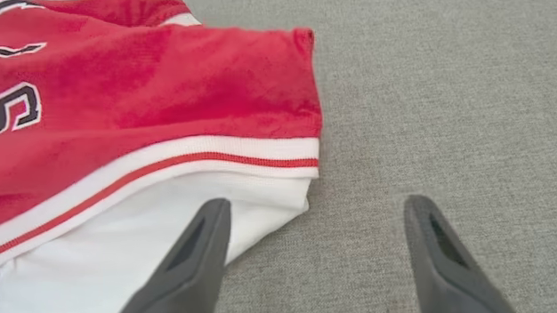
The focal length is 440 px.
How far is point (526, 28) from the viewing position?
0.274 metres

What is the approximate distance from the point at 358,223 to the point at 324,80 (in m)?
0.098

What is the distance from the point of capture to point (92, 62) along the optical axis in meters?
0.212

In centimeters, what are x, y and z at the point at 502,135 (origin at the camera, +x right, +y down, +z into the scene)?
(11.5, -1.2, 21.4)

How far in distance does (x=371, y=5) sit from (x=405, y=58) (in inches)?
2.64

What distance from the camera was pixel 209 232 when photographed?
98 mm

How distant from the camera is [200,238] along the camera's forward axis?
96 millimetres

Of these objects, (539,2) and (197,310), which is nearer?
(197,310)

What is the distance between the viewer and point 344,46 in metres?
0.277

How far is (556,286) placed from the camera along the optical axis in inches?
6.38

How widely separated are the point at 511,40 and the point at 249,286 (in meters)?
0.221

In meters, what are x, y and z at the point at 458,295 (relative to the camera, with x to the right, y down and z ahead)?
(0.033, 0.026, 0.075)

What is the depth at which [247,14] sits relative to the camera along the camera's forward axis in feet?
1.045

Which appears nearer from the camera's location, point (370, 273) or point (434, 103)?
point (370, 273)

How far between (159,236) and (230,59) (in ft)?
0.257

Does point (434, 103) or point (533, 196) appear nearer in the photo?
point (533, 196)

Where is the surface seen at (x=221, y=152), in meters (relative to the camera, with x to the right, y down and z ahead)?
(-0.022, -0.002, 0.182)

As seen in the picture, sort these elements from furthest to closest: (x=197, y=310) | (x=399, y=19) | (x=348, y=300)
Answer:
1. (x=399, y=19)
2. (x=348, y=300)
3. (x=197, y=310)

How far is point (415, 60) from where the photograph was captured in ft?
0.855

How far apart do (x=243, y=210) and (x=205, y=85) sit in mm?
55

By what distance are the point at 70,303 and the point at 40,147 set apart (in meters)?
0.070

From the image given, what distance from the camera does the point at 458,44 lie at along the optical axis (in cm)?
26.8

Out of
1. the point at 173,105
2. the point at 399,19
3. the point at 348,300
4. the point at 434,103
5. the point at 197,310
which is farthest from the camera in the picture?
the point at 399,19
